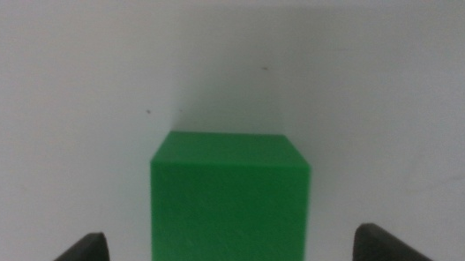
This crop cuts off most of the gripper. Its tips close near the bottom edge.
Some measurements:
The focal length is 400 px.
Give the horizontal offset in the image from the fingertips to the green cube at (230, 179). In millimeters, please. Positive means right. -2
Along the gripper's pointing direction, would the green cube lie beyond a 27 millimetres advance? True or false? False
